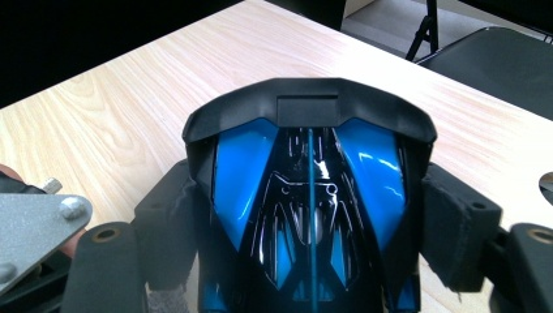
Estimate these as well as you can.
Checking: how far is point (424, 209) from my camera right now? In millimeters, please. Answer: 77 millimeters
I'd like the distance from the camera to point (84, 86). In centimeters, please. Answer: 40.9 centimeters
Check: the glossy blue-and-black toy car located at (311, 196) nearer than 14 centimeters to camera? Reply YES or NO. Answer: YES
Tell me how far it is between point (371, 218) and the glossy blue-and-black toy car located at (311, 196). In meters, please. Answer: 0.016 meters
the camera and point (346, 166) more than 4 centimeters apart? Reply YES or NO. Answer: YES
